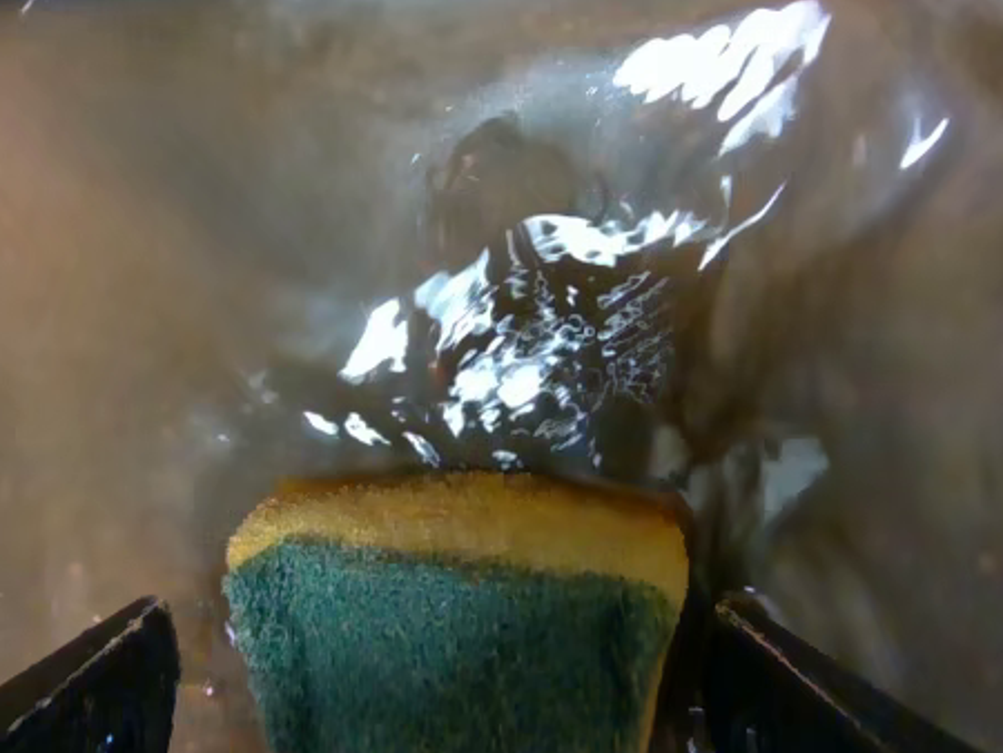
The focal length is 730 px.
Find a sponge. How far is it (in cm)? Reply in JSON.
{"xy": [455, 602], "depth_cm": 8.3}
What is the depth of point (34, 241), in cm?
11.0
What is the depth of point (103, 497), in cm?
11.1
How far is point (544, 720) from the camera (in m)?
0.083
